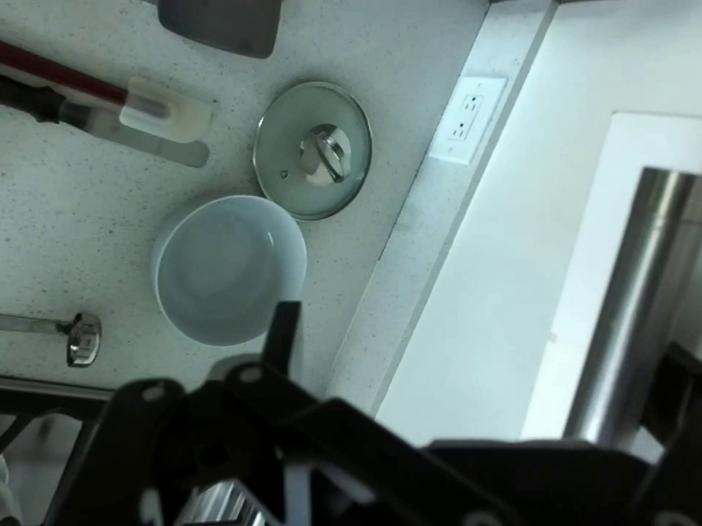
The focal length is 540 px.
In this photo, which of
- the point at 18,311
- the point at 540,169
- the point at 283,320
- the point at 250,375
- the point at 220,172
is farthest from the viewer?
the point at 540,169

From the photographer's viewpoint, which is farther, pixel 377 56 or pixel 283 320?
pixel 377 56

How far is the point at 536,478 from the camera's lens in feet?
0.289

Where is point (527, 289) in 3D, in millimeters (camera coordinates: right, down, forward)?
(208, 32, 635)

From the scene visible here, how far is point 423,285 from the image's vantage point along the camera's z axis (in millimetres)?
735

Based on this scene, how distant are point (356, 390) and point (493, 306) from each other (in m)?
0.236

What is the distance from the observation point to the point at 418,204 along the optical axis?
0.777 m

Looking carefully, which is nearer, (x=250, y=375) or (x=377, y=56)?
(x=250, y=375)

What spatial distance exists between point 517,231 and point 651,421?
21.90 inches

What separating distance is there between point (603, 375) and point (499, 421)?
511 millimetres

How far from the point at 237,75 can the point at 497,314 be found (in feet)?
1.353

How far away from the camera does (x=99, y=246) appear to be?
564mm

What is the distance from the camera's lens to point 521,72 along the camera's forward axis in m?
0.718

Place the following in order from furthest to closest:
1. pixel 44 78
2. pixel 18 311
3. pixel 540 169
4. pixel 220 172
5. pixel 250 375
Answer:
pixel 540 169 → pixel 220 172 → pixel 18 311 → pixel 44 78 → pixel 250 375

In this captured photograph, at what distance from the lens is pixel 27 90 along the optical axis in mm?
475

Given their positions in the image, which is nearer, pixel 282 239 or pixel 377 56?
pixel 282 239

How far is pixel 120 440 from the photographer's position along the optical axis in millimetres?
93

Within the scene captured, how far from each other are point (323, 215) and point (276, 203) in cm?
7.4

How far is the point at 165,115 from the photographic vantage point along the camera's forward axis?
55.4cm

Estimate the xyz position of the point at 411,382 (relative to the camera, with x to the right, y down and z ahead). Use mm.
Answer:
(80, 160, 717)

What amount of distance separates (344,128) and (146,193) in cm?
25.4

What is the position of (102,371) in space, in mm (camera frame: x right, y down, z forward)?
(-283, 123, 605)

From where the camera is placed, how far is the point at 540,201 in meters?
0.656
